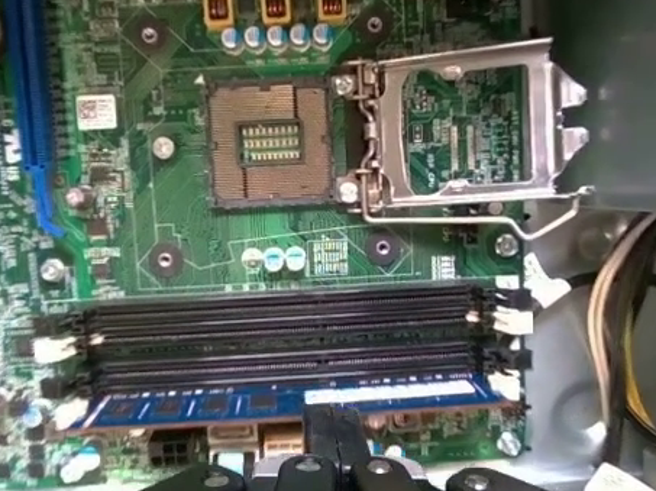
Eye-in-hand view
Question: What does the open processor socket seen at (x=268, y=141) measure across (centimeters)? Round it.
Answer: 4 centimeters.

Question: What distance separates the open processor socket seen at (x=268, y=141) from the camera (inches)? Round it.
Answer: 8 inches.

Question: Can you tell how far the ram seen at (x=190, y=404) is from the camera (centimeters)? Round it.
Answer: 19 centimeters.

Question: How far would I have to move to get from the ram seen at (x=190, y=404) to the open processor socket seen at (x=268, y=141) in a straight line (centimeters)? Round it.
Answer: 9 centimeters.

